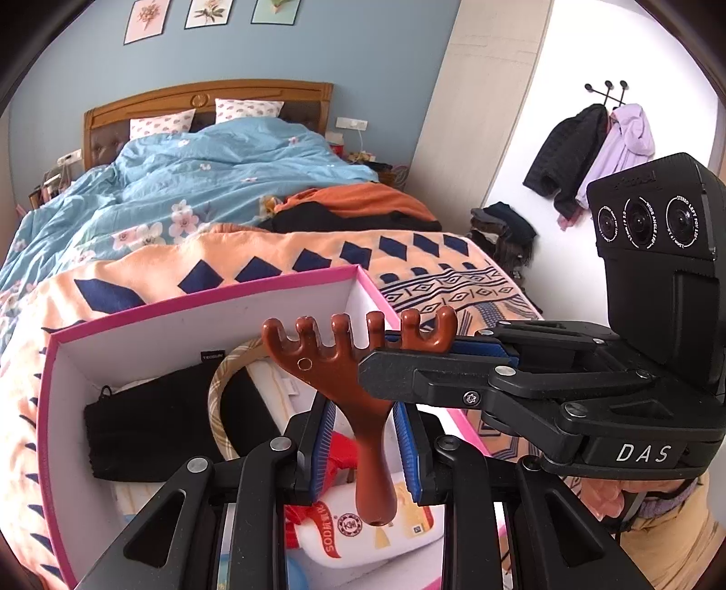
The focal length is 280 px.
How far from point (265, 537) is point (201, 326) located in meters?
0.20

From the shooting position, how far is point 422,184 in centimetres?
208.1

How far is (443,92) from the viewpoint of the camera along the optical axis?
157.6 cm

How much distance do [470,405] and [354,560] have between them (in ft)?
0.54

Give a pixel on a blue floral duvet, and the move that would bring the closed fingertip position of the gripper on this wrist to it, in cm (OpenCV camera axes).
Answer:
(204, 182), offset (-56.5, -52.4, 65.1)

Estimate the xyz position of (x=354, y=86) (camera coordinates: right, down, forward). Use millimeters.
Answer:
(-76, -1666, 1474)

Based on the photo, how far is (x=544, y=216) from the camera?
49.40 inches

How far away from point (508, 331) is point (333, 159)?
4.399 feet

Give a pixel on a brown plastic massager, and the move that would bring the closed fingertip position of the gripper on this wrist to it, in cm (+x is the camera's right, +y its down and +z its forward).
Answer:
(345, 359), offset (-0.7, -2.1, -2.7)

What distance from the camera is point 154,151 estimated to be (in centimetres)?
90.3

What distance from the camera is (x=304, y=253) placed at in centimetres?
41.6

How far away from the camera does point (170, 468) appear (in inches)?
6.17

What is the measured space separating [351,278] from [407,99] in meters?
2.24

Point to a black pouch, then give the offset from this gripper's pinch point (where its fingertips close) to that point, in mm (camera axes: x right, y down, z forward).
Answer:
[159, 422], offset (-173, 51, 47)

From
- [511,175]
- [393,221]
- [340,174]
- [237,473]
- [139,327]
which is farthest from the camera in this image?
[511,175]

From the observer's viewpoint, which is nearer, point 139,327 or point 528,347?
point 528,347

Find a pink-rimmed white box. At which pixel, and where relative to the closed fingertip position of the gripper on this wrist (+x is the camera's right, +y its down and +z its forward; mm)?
(204, 300), offset (-123, -51, 60)

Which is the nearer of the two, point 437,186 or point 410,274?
point 410,274

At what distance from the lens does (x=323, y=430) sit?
9.1cm

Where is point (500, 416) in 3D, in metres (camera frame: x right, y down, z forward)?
(0.039, 0.028, 0.072)

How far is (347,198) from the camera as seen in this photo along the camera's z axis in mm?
660
